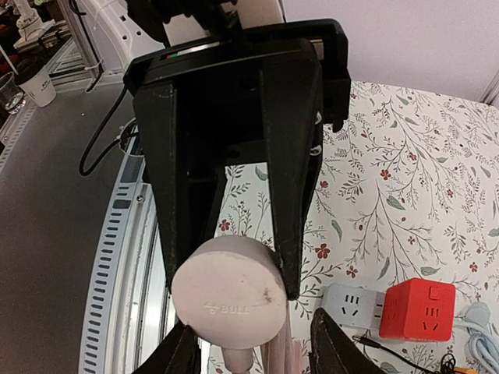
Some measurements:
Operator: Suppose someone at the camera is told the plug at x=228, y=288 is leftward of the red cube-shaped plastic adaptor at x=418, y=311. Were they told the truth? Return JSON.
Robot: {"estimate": "yes"}
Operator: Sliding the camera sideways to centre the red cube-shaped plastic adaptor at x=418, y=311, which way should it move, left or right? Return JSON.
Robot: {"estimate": "right"}
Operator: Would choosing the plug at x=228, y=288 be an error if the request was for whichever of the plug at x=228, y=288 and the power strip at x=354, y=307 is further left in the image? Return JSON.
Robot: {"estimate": "no"}
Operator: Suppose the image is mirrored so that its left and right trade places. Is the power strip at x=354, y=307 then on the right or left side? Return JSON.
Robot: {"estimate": "left"}
